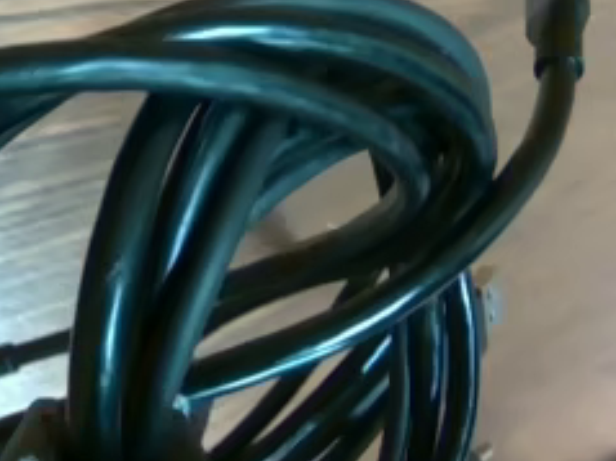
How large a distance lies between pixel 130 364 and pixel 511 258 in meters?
0.35

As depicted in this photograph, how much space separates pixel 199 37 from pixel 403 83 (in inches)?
1.11

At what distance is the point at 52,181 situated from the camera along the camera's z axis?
0.25m

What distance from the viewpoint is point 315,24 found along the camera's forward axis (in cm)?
9.6

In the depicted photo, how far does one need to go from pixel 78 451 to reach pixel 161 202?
0.089ft

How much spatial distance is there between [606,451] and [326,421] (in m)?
0.45

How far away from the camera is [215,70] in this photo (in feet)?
0.29

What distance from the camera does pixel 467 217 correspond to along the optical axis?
0.13 meters

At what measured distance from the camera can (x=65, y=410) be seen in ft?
0.28

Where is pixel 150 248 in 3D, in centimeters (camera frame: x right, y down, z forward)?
(-1.7, 0.2, 8.9)

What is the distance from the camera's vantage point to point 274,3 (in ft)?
0.32

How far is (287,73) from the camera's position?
3.65 inches

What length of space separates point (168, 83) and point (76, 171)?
17.8 centimetres

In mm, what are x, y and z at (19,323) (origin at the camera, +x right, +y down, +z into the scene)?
(-93, 31, 263)

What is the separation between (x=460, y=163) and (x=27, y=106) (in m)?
0.06

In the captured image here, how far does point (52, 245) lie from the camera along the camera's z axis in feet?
0.85

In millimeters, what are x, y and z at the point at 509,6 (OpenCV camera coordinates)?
(78, -91, 353)

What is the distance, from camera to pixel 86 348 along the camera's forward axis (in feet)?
0.28
